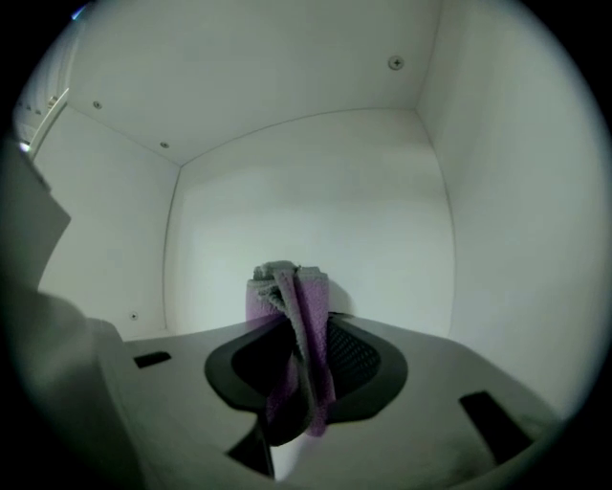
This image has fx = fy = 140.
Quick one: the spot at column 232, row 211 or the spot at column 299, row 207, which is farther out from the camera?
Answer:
the spot at column 232, row 211
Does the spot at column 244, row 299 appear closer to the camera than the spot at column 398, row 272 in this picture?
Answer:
no
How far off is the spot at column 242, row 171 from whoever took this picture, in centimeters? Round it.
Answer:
about 16cm
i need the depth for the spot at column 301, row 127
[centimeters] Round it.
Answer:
about 14cm
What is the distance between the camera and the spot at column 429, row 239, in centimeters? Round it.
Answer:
about 10cm
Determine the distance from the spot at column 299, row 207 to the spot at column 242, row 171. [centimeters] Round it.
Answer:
about 9cm
